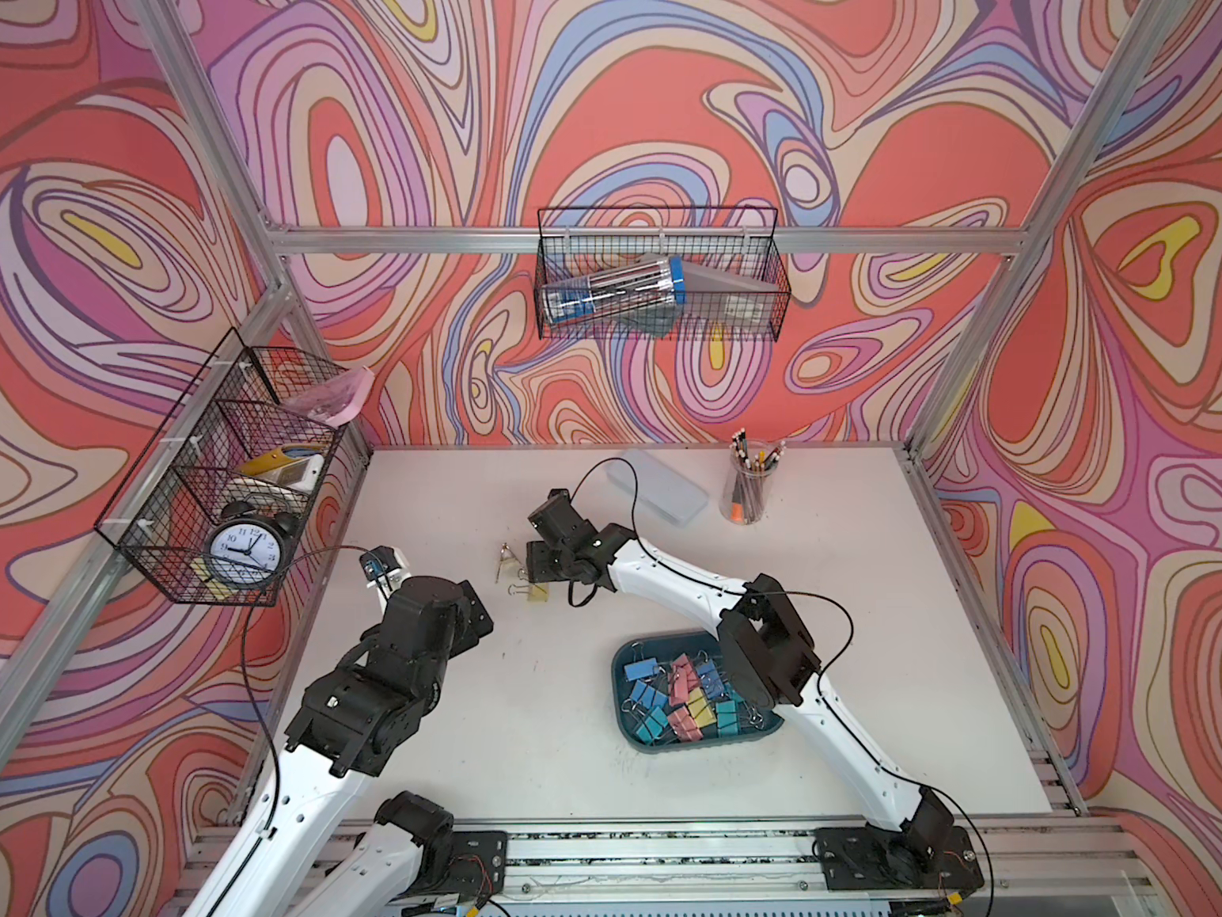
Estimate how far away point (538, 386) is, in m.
1.156
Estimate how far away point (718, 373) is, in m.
1.140
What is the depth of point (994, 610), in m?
1.026
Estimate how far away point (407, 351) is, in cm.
108.3
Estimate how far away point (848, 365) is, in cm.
112.3
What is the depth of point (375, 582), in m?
0.591
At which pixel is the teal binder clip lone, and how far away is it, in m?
(652, 727), 0.841 m
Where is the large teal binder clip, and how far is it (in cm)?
(725, 713), 85.7 cm
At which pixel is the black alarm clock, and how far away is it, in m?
(245, 549), 0.687 m
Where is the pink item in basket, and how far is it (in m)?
(335, 398), 0.789 m
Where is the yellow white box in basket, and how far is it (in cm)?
(297, 465), 75.9 cm
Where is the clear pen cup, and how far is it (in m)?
(748, 477), 1.015 m
